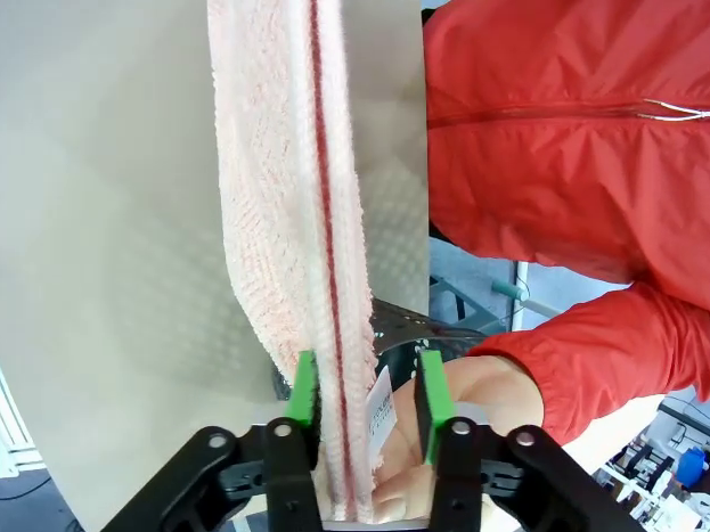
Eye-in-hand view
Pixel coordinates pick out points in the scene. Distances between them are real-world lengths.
(1) How far do you reckon the spot at (91, 484) is from the spot at (23, 194)?
Solution: 39.7 cm
(2) How far do you reckon the spot at (652, 357) is from the spot at (489, 105)?
Solution: 30.7 cm
(3) How far do you reckon the spot at (651, 183) is from the spot at (129, 26)?
Solution: 53.3 cm
(4) Tell me the distance from the camera to the spot at (652, 357).
Solution: 30.1 cm
